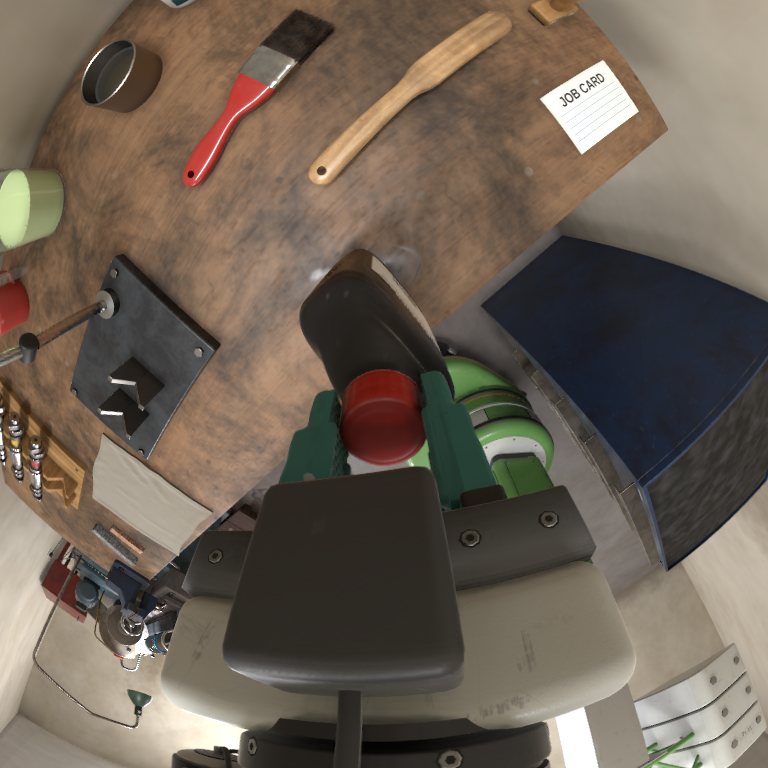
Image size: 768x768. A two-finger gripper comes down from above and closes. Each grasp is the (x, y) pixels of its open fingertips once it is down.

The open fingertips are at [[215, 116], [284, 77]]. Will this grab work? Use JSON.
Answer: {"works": false, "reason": "finger_hits_object"}

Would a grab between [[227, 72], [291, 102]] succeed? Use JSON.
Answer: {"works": true}

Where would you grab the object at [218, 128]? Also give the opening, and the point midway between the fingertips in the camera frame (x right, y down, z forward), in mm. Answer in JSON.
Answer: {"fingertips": [[225, 86], [275, 108]], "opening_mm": 68, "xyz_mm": [-134, -285, 220]}

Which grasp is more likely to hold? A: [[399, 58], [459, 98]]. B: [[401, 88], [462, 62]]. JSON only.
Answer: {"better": "A", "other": "too_narrow"}

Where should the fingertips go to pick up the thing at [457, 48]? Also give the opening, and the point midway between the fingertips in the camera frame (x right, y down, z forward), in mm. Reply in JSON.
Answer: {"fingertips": [[394, 74], [434, 106]], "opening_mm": 51, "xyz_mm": [29, -277, 223]}

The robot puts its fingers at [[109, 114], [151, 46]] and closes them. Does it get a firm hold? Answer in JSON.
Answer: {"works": true}

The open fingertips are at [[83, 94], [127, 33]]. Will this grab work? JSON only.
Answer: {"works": false, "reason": "slips"}

